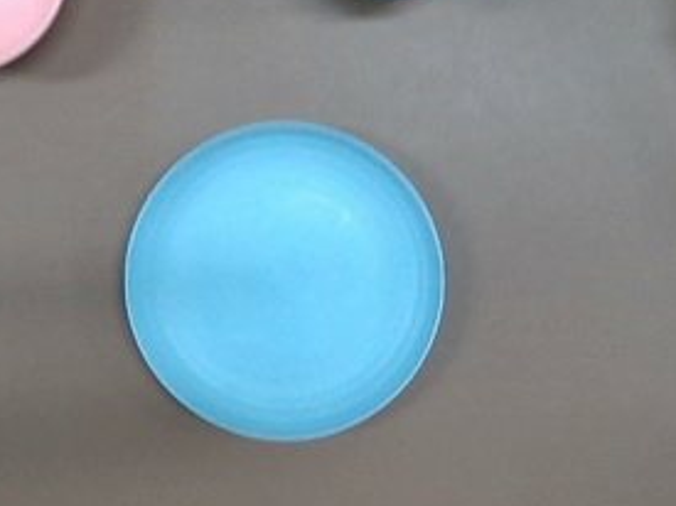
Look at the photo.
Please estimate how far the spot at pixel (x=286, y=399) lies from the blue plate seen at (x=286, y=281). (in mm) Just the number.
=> 77
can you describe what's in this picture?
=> a round blue plate with a raised rim sits on a plain grey-brown surface, seen from above. part of a pink rounded object shows in the top left corner, and the edge of something dark is just visible at the top. the rest of the surface looks empty.
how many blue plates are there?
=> just one
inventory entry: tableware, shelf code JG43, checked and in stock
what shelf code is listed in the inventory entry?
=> JG43
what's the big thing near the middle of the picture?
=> it's a round blue plate.
